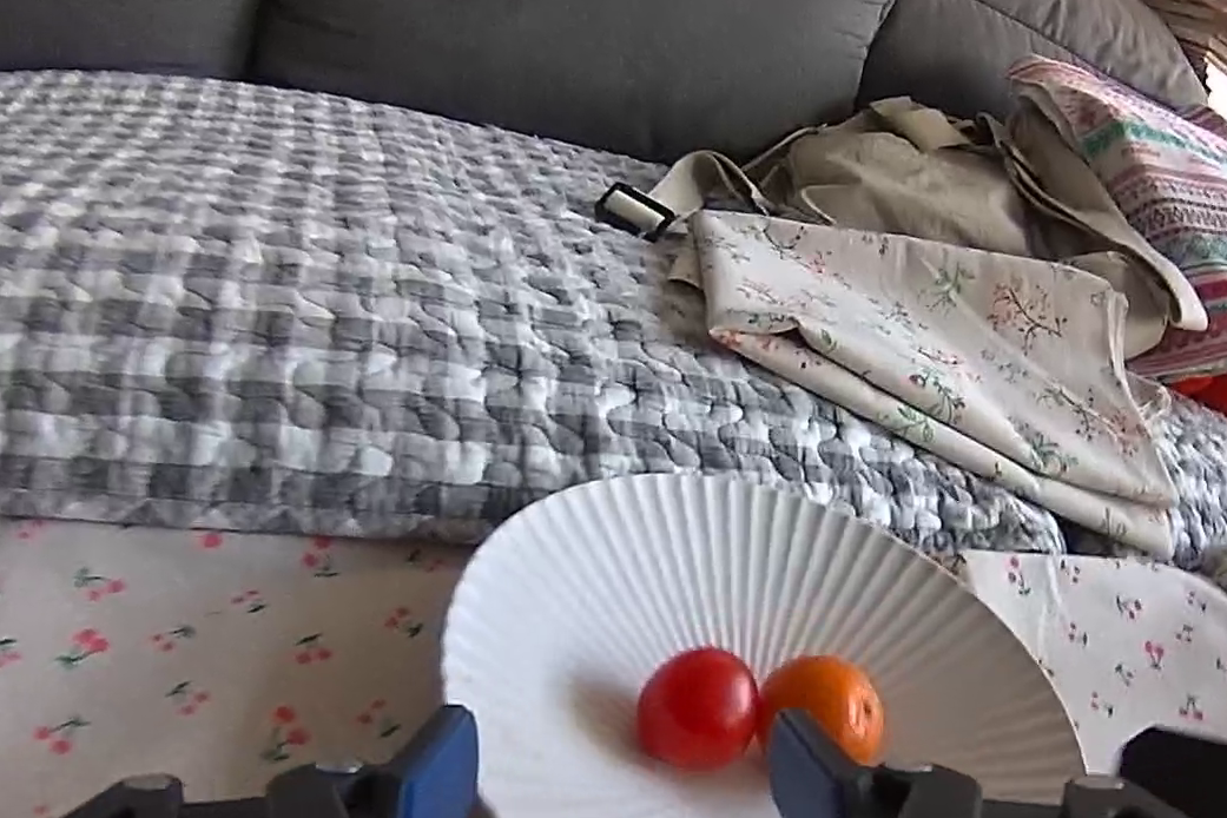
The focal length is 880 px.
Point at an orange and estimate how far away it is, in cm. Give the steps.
Location: (836, 692)
Opposite edges: (763, 685), (883, 719)
Span in the image = √((883 − 763)² + (719 − 685)²) = 125 px
Real span ≈ 4.0 cm
Distance from the camera = focal length × real span ÷ span in the image = 880 × 4.0 ÷ 125 = 28.2 cm
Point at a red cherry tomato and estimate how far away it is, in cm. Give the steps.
Location: (698, 707)
Opposite edges: (638, 708), (758, 708)
Span in the image = 758 − 638 = 120 px
Real span ≈ 3.6 cm
Distance from the camera = focal length × real span ÷ span in the image = 880 × 3.6 ÷ 120 = 26.4 cm
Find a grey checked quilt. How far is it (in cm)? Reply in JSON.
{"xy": [154, 298], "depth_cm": 30.4}
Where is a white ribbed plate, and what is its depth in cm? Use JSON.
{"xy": [593, 585], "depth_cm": 29.5}
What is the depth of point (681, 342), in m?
0.406
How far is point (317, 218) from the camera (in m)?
0.393
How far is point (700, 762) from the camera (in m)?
0.253
